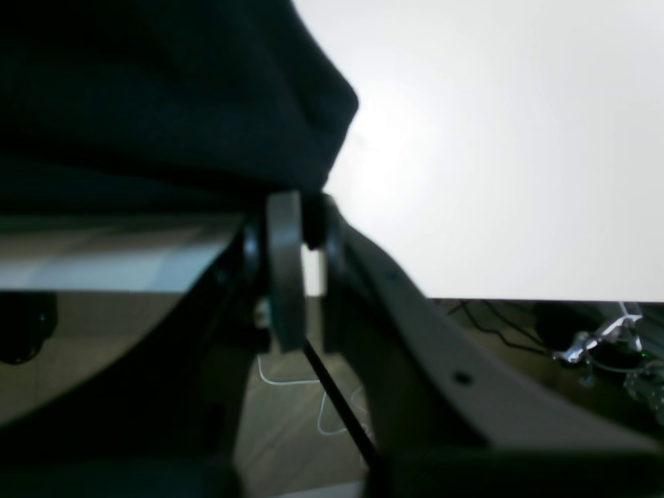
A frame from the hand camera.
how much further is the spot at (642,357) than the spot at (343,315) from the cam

about 0.307 meters

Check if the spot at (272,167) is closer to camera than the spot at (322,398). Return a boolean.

true

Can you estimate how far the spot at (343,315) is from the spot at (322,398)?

about 0.971 meters

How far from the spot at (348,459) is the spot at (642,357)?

about 0.881 meters

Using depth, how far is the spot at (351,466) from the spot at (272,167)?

about 1.164 meters

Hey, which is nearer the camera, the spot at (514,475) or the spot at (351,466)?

the spot at (514,475)

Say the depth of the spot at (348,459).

about 1.078 meters

